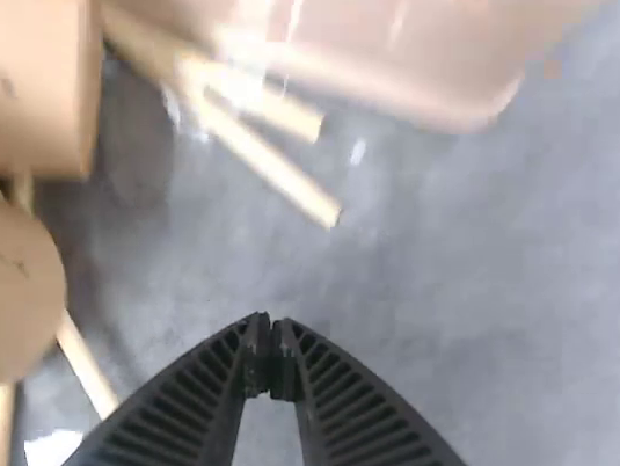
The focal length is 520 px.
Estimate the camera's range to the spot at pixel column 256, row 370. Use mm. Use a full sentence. Relative to the camera, the spot at pixel column 256, row 370 sits at a depth of 116 mm.
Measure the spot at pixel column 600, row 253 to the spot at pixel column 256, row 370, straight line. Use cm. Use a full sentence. A string stretched from the spot at pixel column 600, row 253 to the spot at pixel column 256, row 370 would measure 12 cm.
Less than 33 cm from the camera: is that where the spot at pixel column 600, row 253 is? Yes.
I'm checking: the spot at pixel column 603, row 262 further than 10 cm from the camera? Yes.
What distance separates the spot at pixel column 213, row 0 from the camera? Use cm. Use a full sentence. The spot at pixel column 213, row 0 has a depth from the camera of 15 cm.
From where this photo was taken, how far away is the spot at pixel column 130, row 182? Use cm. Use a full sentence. Looking through the camera, the spot at pixel column 130, row 182 is about 16 cm away.
